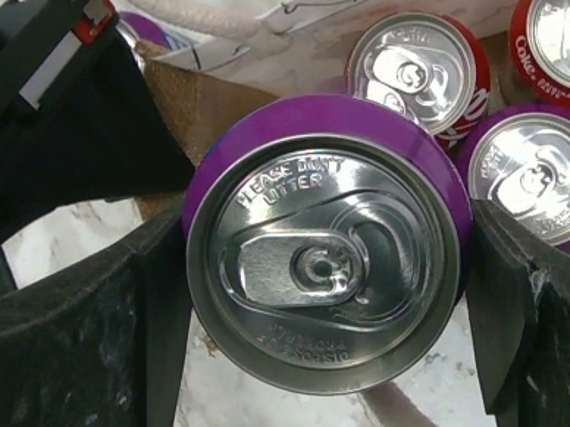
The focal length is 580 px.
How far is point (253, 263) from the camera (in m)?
0.117
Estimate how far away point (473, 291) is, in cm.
12.9
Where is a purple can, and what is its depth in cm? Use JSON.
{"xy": [535, 160], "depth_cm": 23.2}
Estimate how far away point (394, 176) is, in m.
0.116
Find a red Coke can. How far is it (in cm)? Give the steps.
Pixel: (420, 65)
Opposite edges: (363, 34), (486, 104)
Size in pixels = √((486 - 363)² + (104 - 34)²) = 142 px
True size ≈ 6.0 cm
Depth = focal length · true size / size in pixels = 580 · 6.0 / 142 = 24.5 cm
